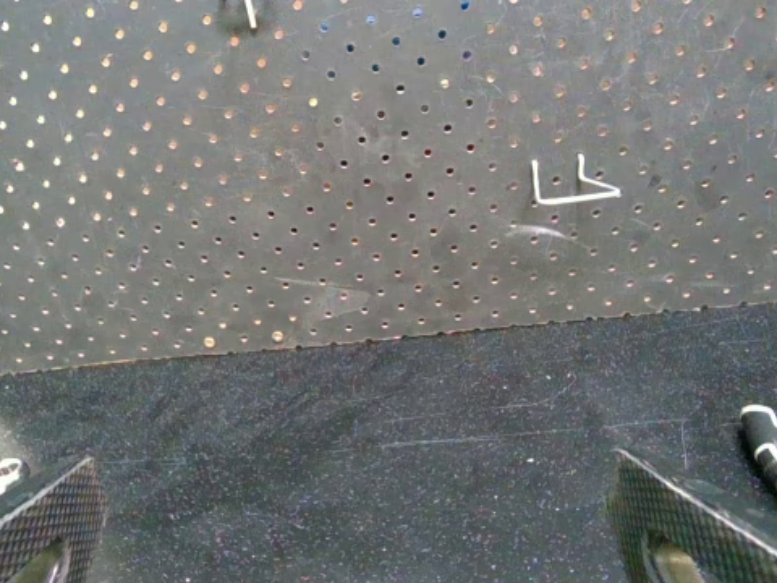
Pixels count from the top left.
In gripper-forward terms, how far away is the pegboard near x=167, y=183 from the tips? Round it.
about 26 centimetres

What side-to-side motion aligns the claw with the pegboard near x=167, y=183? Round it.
left 13 centimetres

